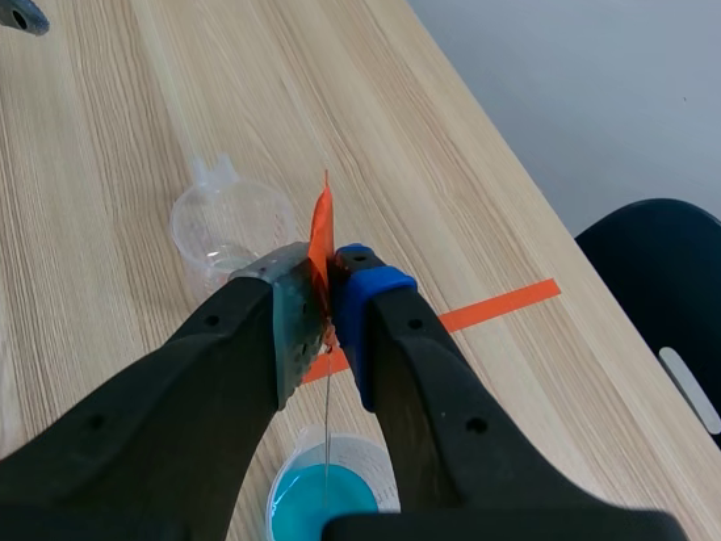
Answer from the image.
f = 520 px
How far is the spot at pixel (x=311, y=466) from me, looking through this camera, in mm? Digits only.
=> 393
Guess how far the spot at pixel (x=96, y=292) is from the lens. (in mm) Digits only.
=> 436
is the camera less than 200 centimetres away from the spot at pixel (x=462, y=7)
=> yes
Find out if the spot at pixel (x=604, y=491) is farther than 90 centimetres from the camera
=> no
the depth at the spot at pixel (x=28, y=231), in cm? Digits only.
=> 44.9
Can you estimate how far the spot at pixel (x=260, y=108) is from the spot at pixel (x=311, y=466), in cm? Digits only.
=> 39.3
